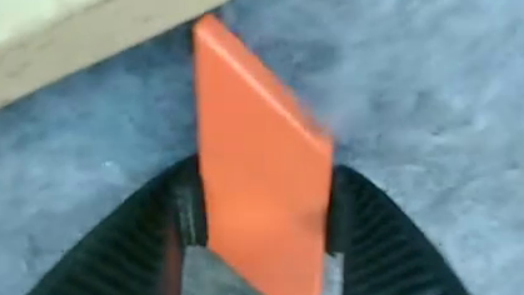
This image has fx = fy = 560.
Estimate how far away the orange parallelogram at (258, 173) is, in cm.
10.9
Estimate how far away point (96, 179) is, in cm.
12.3
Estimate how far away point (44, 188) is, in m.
0.12
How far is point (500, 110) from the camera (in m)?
0.11
